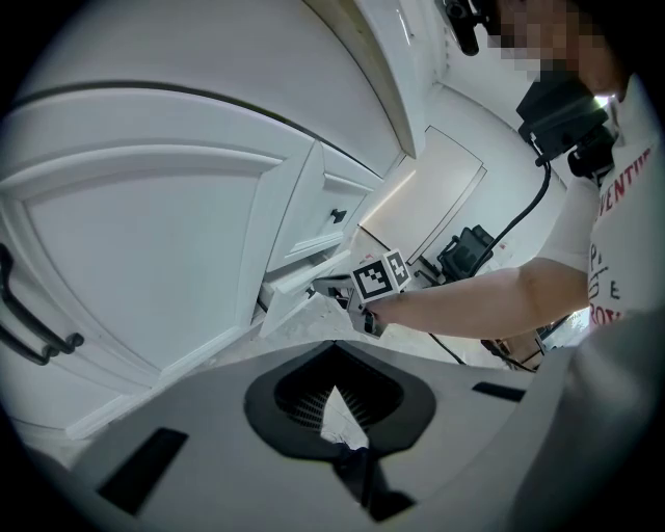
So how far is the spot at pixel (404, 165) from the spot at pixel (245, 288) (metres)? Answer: About 2.415 metres
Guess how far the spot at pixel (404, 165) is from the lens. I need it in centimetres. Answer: About 184.6 centimetres
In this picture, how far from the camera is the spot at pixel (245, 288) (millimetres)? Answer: About 261 millimetres
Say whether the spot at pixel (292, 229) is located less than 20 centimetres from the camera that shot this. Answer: No
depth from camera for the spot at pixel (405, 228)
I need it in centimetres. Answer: About 196.7 centimetres
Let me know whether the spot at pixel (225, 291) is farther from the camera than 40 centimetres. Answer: No
